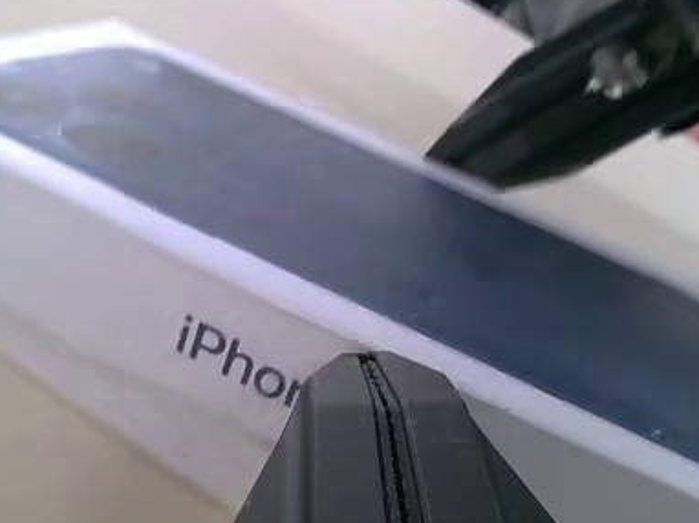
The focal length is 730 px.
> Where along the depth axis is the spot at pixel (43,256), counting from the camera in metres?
around 0.110 metres
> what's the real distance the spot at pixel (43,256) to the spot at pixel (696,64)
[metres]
around 0.148 metres
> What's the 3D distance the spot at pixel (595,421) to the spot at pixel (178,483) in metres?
around 0.068 metres
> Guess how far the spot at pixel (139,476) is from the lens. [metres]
around 0.117 metres
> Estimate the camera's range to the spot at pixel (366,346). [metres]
around 0.101 metres
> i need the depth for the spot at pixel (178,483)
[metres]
around 0.119 metres
